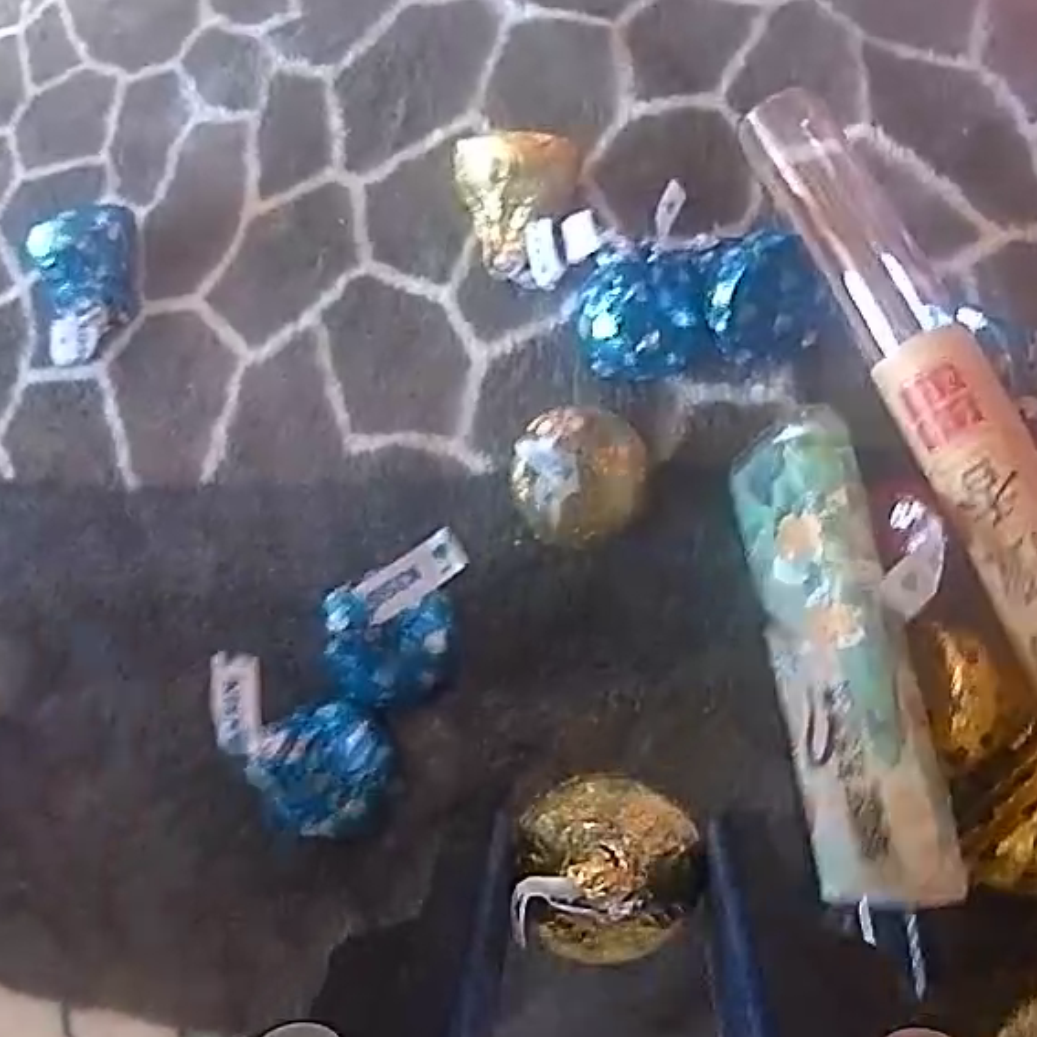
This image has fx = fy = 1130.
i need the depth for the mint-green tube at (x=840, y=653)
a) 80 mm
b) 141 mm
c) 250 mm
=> b
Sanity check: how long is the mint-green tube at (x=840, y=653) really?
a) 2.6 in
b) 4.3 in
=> a
